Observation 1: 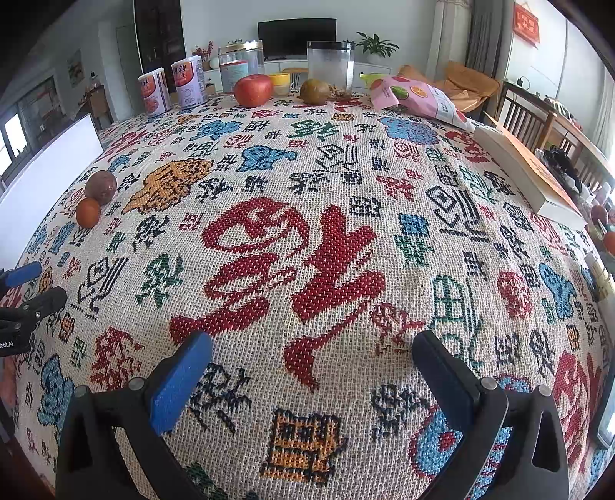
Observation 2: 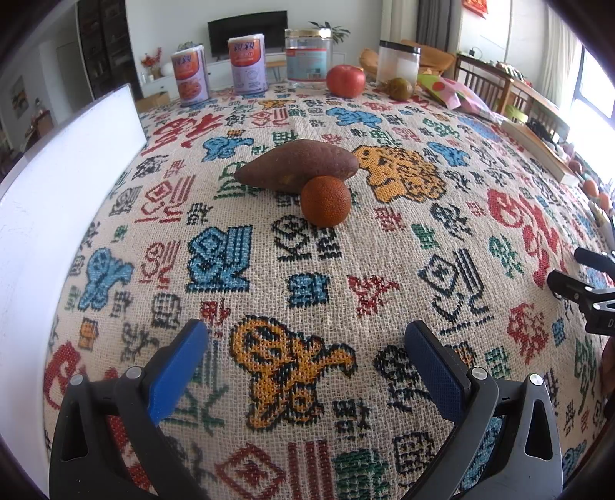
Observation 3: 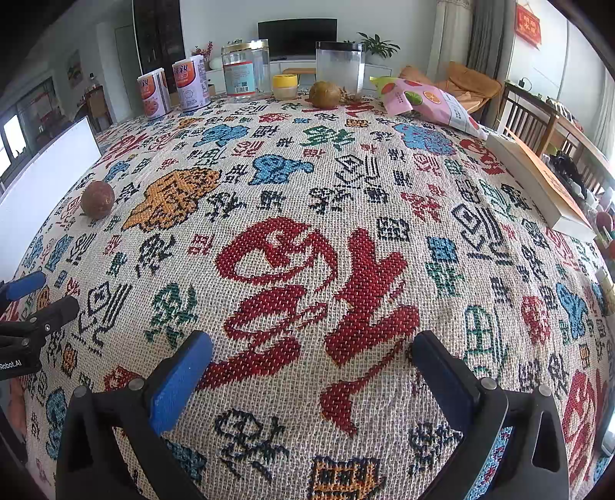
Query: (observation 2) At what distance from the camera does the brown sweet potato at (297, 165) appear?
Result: 14.8 cm
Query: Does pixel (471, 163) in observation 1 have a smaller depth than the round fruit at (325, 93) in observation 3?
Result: yep
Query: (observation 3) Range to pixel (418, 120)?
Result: 30.5 cm
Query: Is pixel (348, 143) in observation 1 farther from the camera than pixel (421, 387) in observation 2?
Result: yep
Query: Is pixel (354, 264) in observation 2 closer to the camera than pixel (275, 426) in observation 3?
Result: nope
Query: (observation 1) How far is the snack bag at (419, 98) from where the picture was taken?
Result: 28.4 cm
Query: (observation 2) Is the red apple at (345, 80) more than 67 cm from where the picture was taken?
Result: nope
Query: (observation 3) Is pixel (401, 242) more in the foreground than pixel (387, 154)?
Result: yep
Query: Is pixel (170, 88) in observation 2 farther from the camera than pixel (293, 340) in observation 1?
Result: yep
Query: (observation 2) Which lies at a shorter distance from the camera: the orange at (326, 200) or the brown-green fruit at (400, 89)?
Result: the orange
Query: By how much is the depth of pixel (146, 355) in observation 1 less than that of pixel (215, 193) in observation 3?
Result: 7.5 cm
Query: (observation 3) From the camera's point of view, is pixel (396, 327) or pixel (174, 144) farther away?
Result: pixel (174, 144)
